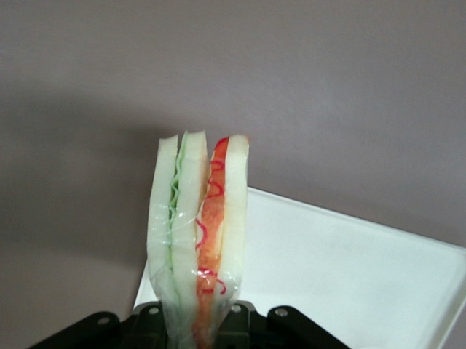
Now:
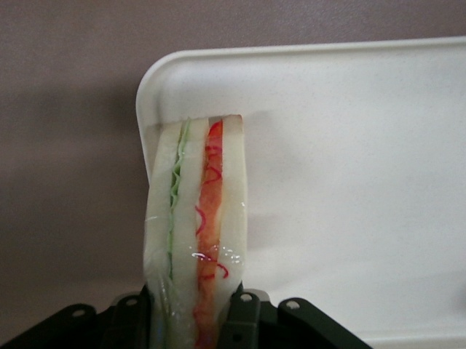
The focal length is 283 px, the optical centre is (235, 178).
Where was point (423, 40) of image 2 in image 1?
[339, 211]
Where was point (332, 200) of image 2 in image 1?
[266, 288]
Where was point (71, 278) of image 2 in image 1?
[50, 297]
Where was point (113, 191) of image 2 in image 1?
[120, 240]
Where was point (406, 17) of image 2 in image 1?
[333, 196]
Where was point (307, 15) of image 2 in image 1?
[283, 177]
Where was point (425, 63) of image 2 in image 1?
[338, 223]
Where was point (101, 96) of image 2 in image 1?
[142, 178]
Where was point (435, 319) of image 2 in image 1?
out of view
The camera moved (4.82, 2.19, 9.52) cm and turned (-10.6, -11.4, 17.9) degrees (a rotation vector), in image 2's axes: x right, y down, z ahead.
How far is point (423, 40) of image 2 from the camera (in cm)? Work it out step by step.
In image 1: (339, 211)
Lens distortion: small
Corrected for the turn = (339, 211) rotated by (10.6, 11.4, -17.9) degrees = (406, 113)
Shift in y = 113 - 40 = 73 px
Pixels from centre = 113 - 178 = -65 px
Depth = (focal length · move down - pixels from centre · move ahead) / shift = (283 · 2.19 - (-65) · 9.52) / 73 = (619.77 - (-618.8)) / 73 = 1238.57 / 73 = 17.0 cm
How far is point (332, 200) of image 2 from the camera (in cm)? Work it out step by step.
In image 1: (266, 288)
Lens distortion: small
Corrected for the turn = (266, 288) rotated by (10.6, 11.4, -17.9) degrees = (346, 213)
Shift in x = 346 - 332 = 14 px
Pixels from centre = 346 - 235 = 111 px
Depth = (focal length · move right - pixels from centre · move ahead) / shift = (283 · 4.82 - 111 · 9.52) / 14 = (1364.06 - 1056.72) / 14 = 307.34 / 14 = 22.0 cm
